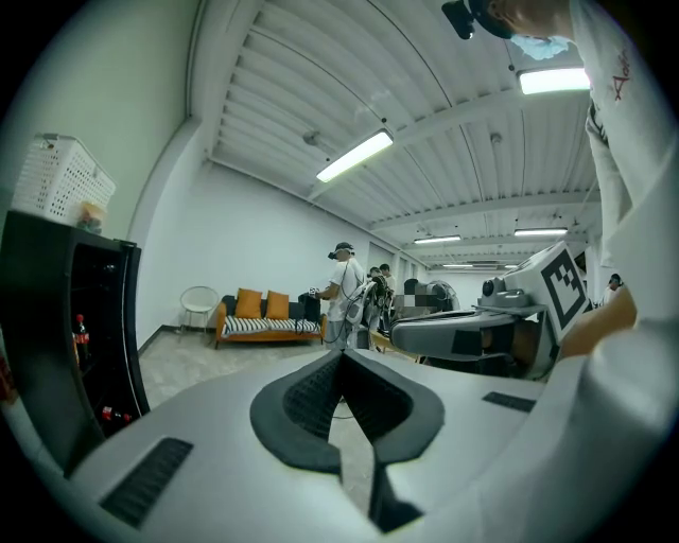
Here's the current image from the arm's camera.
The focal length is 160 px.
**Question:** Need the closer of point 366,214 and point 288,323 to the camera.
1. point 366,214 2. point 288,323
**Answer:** 2. point 288,323

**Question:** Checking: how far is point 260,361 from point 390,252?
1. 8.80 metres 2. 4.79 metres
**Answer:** 2. 4.79 metres

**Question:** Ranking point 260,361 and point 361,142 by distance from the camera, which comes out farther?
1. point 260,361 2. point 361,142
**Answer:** 1. point 260,361

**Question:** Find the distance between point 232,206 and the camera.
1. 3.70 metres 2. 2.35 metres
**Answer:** 2. 2.35 metres

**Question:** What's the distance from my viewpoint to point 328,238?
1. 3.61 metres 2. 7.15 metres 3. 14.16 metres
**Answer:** 1. 3.61 metres

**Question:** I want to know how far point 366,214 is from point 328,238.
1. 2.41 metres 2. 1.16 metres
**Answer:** 2. 1.16 metres

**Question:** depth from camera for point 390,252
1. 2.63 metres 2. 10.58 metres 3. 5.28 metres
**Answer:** 3. 5.28 metres

